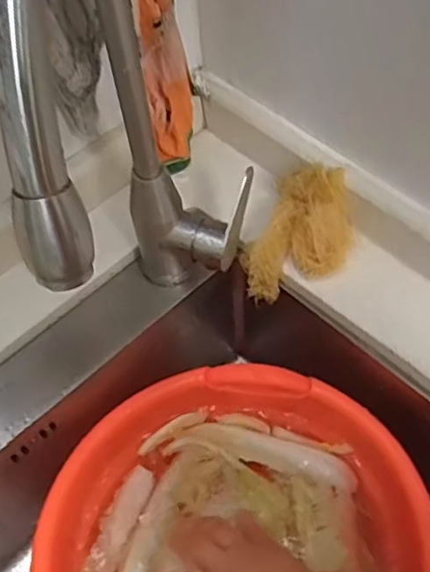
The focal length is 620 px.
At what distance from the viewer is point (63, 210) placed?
0.809ft

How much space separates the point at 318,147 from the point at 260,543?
355 millimetres

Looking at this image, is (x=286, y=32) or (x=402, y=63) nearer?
(x=402, y=63)

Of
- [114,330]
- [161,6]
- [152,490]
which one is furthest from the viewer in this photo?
[114,330]

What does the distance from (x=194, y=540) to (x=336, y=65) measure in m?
0.44

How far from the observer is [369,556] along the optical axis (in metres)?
0.56

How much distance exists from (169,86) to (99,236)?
0.494ft

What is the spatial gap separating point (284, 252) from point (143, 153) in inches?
6.14

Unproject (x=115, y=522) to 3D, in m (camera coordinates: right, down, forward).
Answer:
(-0.091, 0.216, 0.559)

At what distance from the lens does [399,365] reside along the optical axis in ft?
1.69

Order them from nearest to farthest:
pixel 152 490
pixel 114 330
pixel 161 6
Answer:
pixel 161 6
pixel 152 490
pixel 114 330

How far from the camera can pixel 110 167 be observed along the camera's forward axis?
59.7 cm

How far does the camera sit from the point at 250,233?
1.968 ft

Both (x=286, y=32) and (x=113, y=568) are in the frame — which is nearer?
(x=113, y=568)

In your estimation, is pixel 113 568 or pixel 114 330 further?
pixel 114 330

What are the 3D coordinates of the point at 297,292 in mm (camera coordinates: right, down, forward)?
(75, 6, 563)

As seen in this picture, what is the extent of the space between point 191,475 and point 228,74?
402 mm

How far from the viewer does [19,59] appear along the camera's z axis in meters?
0.22

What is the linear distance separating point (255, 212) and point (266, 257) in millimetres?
68

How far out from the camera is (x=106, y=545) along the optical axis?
546mm

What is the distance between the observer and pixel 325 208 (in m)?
0.54

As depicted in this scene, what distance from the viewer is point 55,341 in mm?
829

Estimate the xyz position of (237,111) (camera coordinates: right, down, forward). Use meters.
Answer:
(0.022, -0.168, 0.616)
